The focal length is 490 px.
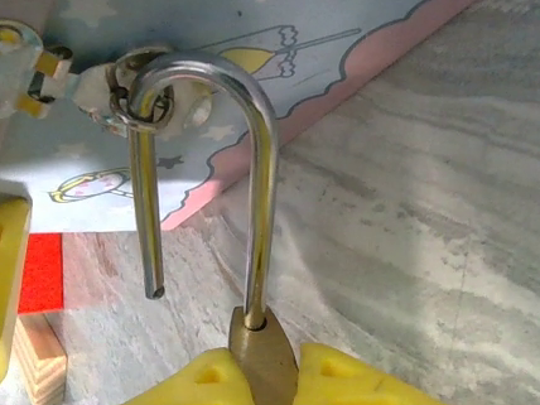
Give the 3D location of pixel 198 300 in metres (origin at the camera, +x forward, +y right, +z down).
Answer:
(0.148, -0.021, 0.029)

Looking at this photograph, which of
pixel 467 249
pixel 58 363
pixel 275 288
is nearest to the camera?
pixel 467 249

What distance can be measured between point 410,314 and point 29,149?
7.6 cm

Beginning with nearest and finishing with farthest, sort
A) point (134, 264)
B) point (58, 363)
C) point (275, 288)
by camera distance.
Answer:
1. point (275, 288)
2. point (134, 264)
3. point (58, 363)

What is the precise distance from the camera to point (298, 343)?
0.369ft

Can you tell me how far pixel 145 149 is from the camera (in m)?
0.082

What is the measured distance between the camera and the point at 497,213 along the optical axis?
0.076 metres

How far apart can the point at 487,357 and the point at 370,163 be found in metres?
0.040

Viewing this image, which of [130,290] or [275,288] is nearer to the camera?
[275,288]

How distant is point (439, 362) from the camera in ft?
0.276

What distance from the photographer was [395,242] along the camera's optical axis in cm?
9.1

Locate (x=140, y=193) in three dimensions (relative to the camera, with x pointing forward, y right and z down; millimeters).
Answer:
(88, -23, -2)

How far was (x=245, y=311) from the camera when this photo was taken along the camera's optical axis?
9.6 cm

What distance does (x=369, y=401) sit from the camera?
0.072 meters

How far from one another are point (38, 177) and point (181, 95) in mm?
43

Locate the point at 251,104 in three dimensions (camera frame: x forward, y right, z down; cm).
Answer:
(7.2, -0.3, -1.4)

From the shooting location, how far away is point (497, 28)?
76 mm

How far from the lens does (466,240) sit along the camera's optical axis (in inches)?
3.16

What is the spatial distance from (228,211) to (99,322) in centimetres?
11.5

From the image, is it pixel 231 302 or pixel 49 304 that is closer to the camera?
pixel 231 302

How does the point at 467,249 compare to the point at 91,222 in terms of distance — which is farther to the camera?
the point at 91,222

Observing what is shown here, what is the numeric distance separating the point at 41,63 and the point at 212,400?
0.054m
